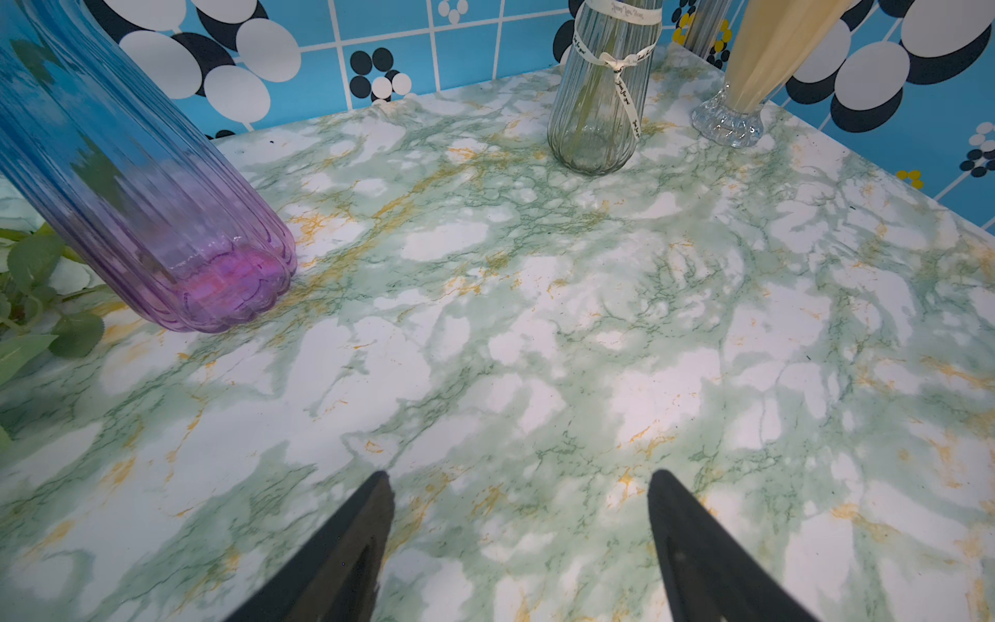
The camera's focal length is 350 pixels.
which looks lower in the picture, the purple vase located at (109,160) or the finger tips The finger tips are lower in the picture.
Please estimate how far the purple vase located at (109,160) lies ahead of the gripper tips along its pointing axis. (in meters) Around 0.125 m to go.
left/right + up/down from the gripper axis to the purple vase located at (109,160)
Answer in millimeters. Go 208 mm to the left and 64 mm up.
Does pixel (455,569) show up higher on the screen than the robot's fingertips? No.
